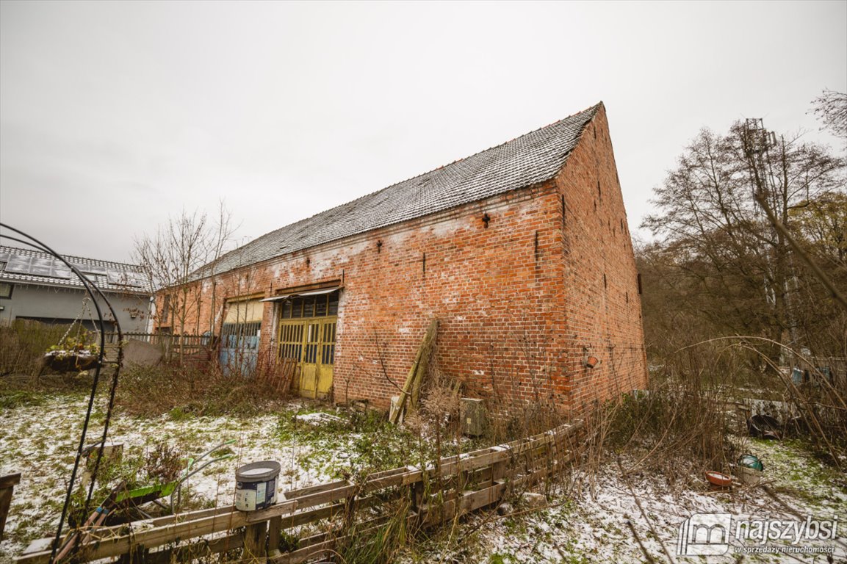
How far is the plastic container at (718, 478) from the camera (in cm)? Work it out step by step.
Opposite edges: (705, 477), (732, 482)
True span ≈ 32.8 cm
Apparent span = √((732 - 705)² + (482 - 477)²) = 27 px
Focal length ≈ 360 px
Depth = focal length × true span / apparent span = 360 × 32.8 / 27 = 437.3 cm
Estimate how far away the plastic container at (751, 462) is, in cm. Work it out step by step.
Opposite edges: (738, 460), (764, 467)
True span ≈ 34.8 cm
Apparent span = √((764 - 738)² + (467 - 460)²) = 27 px
Depth = focal length × true span / apparent span = 360 × 34.8 / 27 = 464.0 cm
